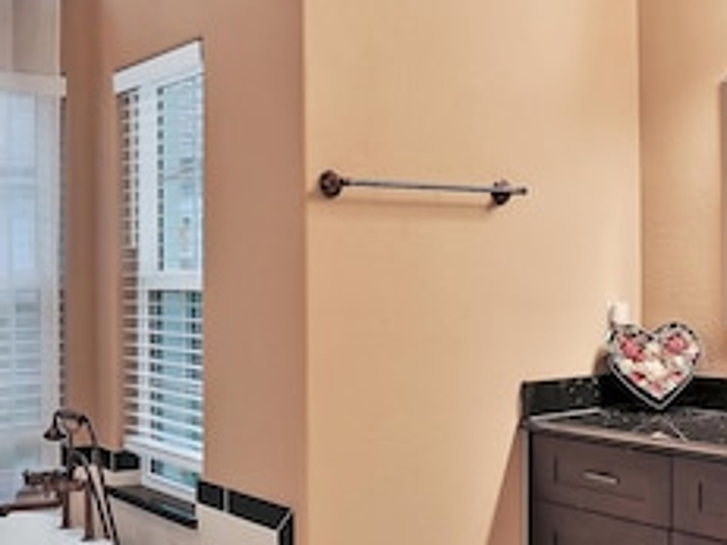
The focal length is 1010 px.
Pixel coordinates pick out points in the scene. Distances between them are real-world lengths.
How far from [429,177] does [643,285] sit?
3.30 ft

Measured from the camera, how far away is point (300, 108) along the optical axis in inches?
102

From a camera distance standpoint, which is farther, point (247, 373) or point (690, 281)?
point (690, 281)

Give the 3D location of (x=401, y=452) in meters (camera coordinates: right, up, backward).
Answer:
(0.09, -0.49, -2.77)

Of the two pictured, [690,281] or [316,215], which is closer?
[316,215]

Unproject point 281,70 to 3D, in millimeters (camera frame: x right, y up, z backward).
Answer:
(-222, 527, -2656)

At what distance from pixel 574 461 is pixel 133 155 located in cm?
170

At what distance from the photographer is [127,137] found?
337 centimetres

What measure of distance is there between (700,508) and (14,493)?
203 centimetres

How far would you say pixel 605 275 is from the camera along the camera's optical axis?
3340mm

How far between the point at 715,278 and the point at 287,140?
1.49 metres

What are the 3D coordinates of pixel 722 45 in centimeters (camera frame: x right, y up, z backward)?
(108, 69, -326)

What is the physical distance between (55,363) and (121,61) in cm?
104

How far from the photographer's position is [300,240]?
2.60 metres

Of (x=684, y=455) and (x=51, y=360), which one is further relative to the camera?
(x=51, y=360)

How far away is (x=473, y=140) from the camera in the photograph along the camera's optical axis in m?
2.96

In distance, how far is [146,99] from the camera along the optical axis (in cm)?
327

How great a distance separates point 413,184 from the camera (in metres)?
2.78

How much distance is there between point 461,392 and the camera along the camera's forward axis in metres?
2.91

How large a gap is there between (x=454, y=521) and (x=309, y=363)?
685mm

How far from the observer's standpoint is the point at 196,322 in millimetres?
3046
